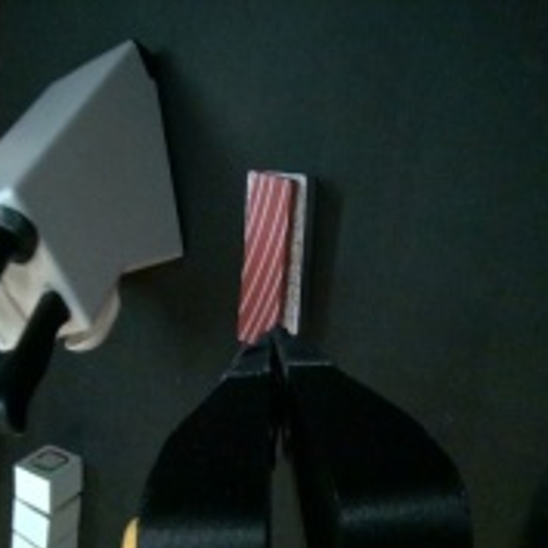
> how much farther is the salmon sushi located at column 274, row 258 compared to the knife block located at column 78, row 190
Just about 0.040 m.
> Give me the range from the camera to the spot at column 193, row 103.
Roughly 0.325 m from the viewpoint.
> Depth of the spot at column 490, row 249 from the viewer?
About 0.265 m from the camera.
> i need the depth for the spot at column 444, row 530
About 0.071 m.
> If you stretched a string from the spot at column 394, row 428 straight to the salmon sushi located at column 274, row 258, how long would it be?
Close to 0.195 m.
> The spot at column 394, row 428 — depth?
That's 0.088 m.
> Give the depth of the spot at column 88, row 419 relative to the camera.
The spot at column 88, row 419 sits about 0.384 m away.
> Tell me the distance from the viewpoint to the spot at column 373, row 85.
Roughly 0.281 m from the viewpoint.
